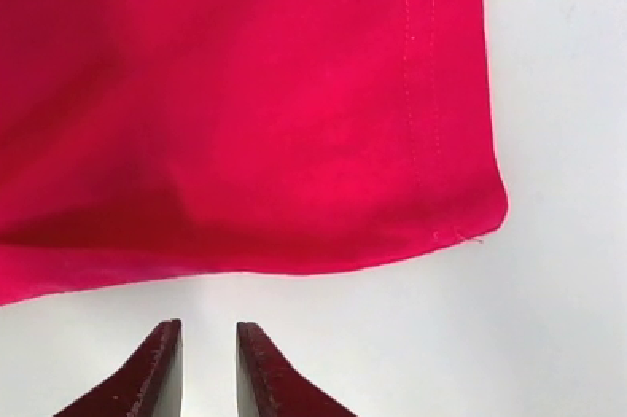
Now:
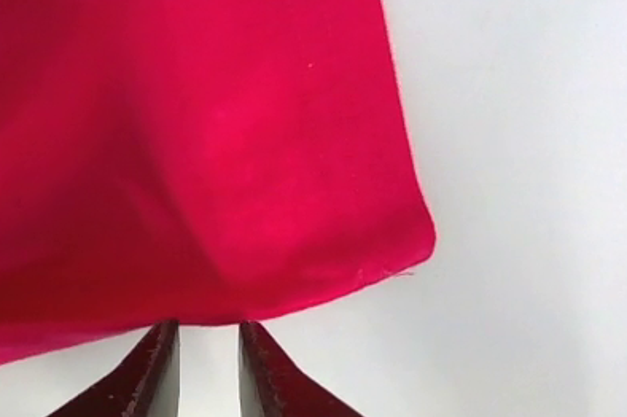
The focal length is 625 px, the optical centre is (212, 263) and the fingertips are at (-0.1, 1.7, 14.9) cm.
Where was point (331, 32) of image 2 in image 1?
[435, 9]
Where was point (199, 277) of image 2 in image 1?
[286, 226]
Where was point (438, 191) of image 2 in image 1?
[513, 167]
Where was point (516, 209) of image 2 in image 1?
[583, 191]
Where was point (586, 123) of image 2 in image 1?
out of view
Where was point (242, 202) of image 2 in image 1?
[336, 158]
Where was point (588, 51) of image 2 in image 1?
out of view
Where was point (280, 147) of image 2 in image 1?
[376, 110]
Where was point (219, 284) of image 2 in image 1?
[304, 234]
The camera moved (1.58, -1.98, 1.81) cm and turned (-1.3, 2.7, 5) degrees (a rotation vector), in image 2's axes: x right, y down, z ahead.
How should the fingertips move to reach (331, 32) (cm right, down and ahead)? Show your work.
Same point in image 1: (435, 9)
Lens distortion: small
Without the rotation = (435, 9) rotated by (1.3, -2.7, -5) degrees = (381, -21)
Disparity in y = -21 - 32 = -53 px
Pixels from centre = -21 - 263 = -284 px
Depth = (focal length · move down - pixels from centre · move ahead) / disparity = (625 · (-1.98) - (-284) · 1.81) / (-53) = (-1237.5 - (-514.04)) / (-53) = -723.46 / (-53) = 13.7 cm
Right of the camera = (x - centre x) · depth / focal length = (331 - 212) · 13.7 / 625 = 2.6 cm
Down from the camera = (y - centre y) · depth / focal length = (32 - 263) · 13.7 / 625 = -5.1 cm
From the fingertips = (right, down, depth) - fingertips = (2.6, -5.1, 13.7) - (-0.1, 1.7, 14.9) = (2.7, -6.8, -1.2) cm
Would closing now pinch that exact spot? no
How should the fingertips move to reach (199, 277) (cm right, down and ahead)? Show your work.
Same point in image 1: (286, 226)
Lens distortion: small
Without the rotation = (286, 226) rotated by (1.3, -2.7, -5) degrees = (252, 207)
Disparity in y = 207 - 277 = -70 px
Pixels from centre = 207 - 263 = -56 px
Depth = (focal length · move down - pixels from centre · move ahead) / disparity = (625 · (-1.98) - (-56) · 1.81) / (-70) = (-1237.5 - (-101.36)) / (-70) = -1136.14 / (-70) = 16.2 cm
Right of the camera = (x - centre x) · depth / focal length = (199 - 212) · 16.2 / 625 = -0.3 cm
Down from the camera = (y - centre y) · depth / focal length = (277 - 263) · 16.2 / 625 = 0.4 cm
From the fingertips = (right, down, depth) - fingertips = (-0.3, 0.4, 16.2) - (-0.1, 1.7, 14.9) = (-0.2, -1.3, 1.3) cm
Would closing now pinch that exact spot? no
